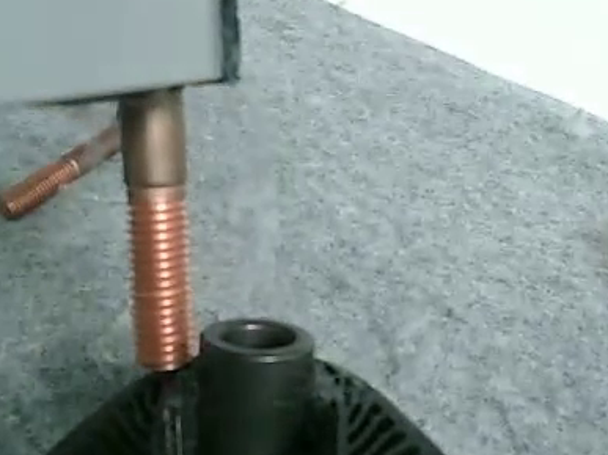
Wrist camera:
1. Could you work out the distance between the spot at column 137, row 43 and the sleeve at column 245, row 438? Answer in centimeters.
Straight line: 5.9 cm.
2. Guess how far the sleeve at column 245, row 438 is from the lens. Answer in centimeters.
I'd estimate 10.5 cm.
3. In this photo, does the spot at column 57, row 178 lie less than 10 cm from the point the shot was taken from?
No
4. Is the spot at column 95, row 369 nearer to the camera than the spot at column 313, row 110, or the other way round?
The closer one is the spot at column 95, row 369.
5. From the camera, how far is the spot at column 497, row 41? Answer in centimeters.
40.3 cm, roughly.
